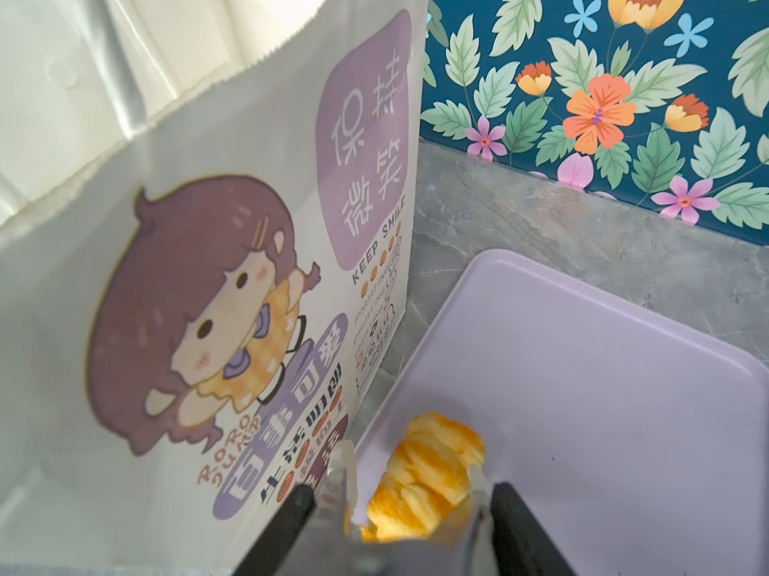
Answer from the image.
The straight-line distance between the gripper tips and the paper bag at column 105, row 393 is 7.1 cm.
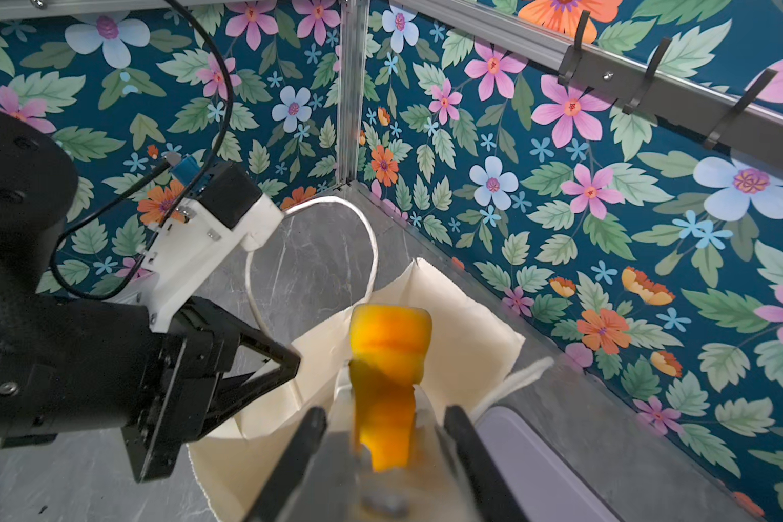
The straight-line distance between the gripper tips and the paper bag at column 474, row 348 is 18.7 cm.
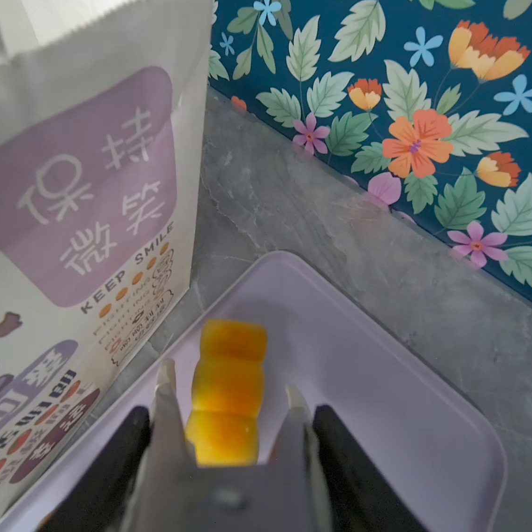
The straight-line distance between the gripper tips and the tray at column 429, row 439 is 28.1 cm.
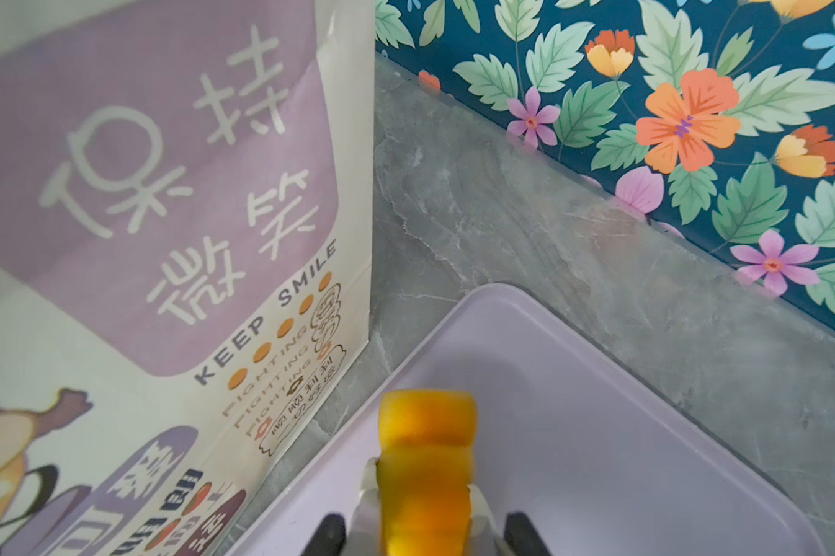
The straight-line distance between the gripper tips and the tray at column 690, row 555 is 25.1 cm.
